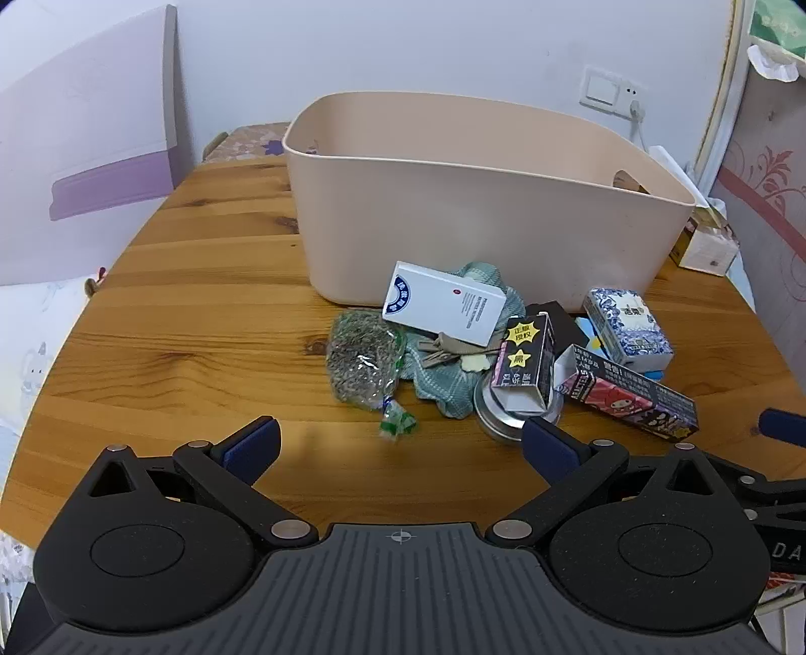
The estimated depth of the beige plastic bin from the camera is 181 mm.
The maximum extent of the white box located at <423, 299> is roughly 60 mm.
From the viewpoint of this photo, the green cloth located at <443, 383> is 199 mm away.
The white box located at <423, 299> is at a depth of 189 mm.
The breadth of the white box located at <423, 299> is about 32 mm.
